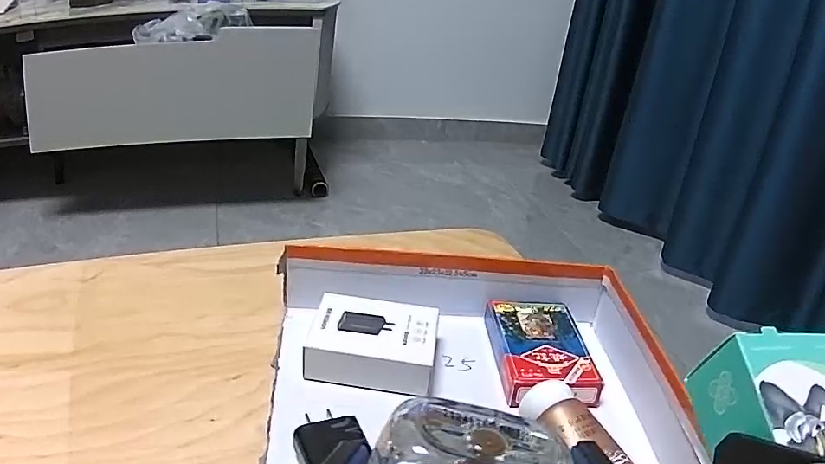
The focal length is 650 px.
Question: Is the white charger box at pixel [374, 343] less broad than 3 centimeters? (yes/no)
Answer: no

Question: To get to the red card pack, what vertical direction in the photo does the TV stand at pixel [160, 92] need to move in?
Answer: down

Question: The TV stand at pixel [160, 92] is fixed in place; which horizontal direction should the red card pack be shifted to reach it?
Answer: left

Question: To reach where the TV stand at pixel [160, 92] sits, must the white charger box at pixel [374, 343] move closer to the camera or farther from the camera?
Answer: farther

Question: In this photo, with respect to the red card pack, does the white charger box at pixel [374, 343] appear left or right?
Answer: left

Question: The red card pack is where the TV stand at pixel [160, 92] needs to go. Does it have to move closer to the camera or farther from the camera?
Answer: closer

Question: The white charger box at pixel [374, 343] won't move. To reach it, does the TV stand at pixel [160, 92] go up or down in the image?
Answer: down

